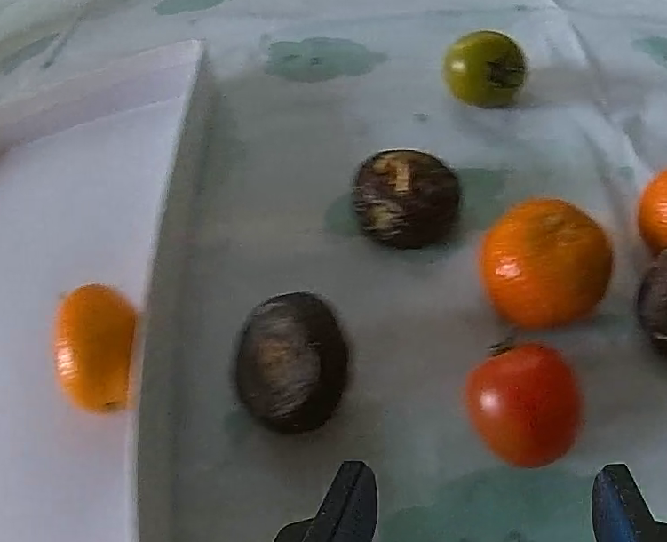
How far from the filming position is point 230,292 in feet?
0.65

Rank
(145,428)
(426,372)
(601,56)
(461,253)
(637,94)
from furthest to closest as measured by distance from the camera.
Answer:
(601,56), (637,94), (461,253), (426,372), (145,428)

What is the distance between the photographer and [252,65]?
28.1 centimetres

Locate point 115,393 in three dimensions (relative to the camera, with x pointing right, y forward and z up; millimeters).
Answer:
(-68, 154, -34)

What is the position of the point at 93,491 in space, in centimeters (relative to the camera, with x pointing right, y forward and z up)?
(-8.5, 16.1, -6.9)

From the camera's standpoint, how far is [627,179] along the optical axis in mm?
200

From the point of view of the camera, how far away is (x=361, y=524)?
0.333 feet

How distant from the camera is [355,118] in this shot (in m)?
0.24

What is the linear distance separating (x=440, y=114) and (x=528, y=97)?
0.04m

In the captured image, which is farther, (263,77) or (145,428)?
(263,77)

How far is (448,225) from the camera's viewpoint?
0.19 meters

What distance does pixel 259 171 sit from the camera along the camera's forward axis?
23.1cm

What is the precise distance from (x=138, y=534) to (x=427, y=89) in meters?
0.22

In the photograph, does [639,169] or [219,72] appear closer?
[639,169]

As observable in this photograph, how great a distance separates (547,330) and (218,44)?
0.815 ft

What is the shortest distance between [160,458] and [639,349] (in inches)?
6.18

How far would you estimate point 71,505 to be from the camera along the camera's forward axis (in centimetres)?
15.9

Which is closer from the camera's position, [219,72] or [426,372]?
[426,372]

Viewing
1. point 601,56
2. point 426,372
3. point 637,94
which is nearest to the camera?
point 426,372

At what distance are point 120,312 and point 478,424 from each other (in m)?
0.11

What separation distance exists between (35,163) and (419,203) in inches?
8.59

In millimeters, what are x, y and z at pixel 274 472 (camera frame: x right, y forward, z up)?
(-20, 157, -59)

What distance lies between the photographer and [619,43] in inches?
10.21
